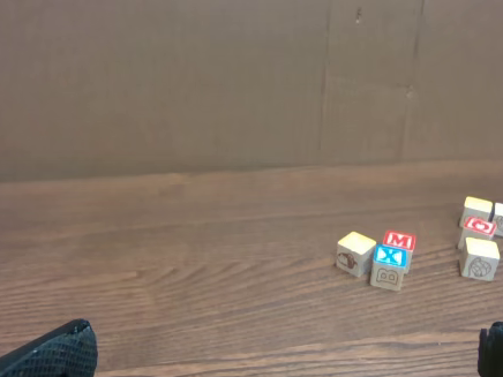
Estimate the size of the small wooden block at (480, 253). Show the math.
Actual size ≈ 4.0 cm
Endpoints: (475, 278), (483, 240)
Apparent size = √((483 − 475)² + (278 − 240)²) = 39 px
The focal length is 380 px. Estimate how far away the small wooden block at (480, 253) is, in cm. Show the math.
Distance = focal length × actual size / apparent size = 380 × 4.0 / 39 = 39.0 cm
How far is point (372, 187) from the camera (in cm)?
56.9
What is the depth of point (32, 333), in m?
0.313
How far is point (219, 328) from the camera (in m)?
0.323
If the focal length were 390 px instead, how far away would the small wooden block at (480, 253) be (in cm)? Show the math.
Distance = focal length × actual size / apparent size = 390 × 4.0 / 39 = 40.0 cm
